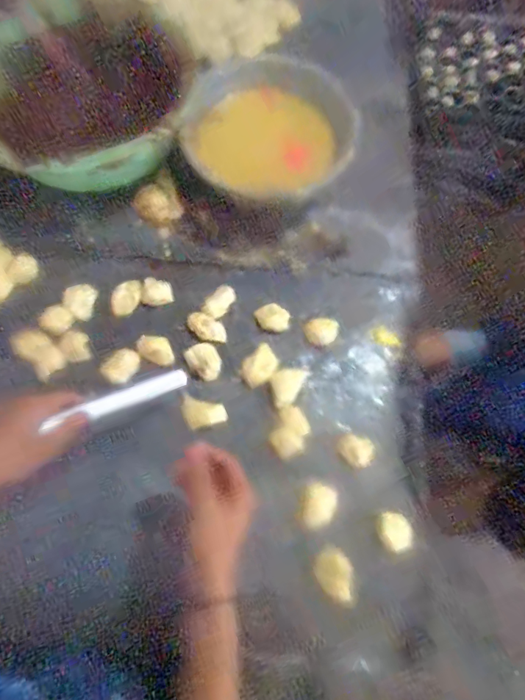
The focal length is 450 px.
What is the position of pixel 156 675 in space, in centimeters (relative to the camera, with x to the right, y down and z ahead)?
(-9.5, 29.3, 39.6)

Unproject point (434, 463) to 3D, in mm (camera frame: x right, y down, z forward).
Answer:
(239, 158, 629)

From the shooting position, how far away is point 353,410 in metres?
0.629

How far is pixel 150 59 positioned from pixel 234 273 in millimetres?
295

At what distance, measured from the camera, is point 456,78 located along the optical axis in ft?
4.896

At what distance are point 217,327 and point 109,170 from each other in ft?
0.848

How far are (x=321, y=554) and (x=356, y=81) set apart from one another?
4.719 feet

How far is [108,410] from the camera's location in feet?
1.735

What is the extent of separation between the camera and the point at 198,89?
678mm

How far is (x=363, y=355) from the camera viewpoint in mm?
669

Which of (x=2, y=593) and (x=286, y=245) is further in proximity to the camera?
(x=286, y=245)

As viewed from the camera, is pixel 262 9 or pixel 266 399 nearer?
pixel 266 399

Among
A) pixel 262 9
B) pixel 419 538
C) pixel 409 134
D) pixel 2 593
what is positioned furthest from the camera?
pixel 409 134

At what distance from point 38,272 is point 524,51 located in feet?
5.515

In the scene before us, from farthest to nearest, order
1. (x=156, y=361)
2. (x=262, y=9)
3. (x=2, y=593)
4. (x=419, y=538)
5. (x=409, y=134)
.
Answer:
(x=409, y=134)
(x=262, y=9)
(x=156, y=361)
(x=419, y=538)
(x=2, y=593)

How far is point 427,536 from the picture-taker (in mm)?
585

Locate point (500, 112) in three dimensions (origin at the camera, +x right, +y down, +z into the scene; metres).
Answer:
(0.763, -0.763, 1.488)

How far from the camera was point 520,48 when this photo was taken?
152.1 centimetres

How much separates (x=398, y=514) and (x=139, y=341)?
0.427 m

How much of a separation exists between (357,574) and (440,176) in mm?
1429

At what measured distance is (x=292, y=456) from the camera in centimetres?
60.6

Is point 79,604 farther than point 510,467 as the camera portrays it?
No

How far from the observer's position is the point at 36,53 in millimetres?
533
